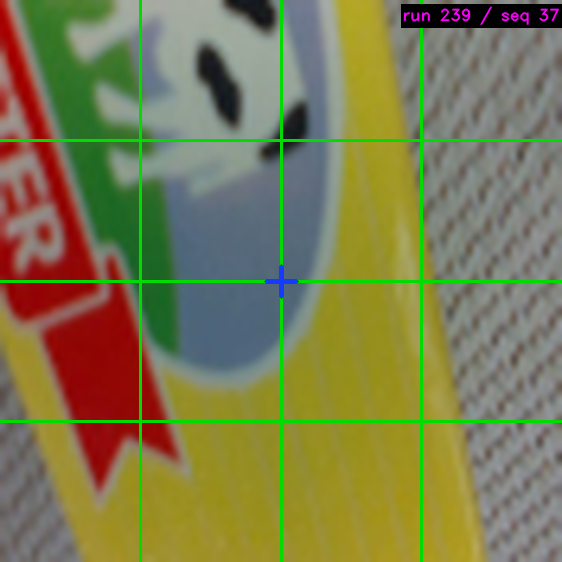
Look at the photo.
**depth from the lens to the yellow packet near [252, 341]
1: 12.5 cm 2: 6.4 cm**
2

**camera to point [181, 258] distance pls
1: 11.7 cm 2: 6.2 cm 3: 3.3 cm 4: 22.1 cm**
2

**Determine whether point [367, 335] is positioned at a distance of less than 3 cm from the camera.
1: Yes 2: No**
2

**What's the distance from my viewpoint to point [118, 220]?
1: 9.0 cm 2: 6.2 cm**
2

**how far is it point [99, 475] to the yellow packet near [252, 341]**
1.7 cm.

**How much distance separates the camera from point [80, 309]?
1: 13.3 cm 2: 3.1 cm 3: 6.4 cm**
3

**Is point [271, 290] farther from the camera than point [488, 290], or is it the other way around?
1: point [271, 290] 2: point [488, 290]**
2

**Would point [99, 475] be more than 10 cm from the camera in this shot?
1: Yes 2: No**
2

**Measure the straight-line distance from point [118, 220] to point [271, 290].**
1.3 cm.

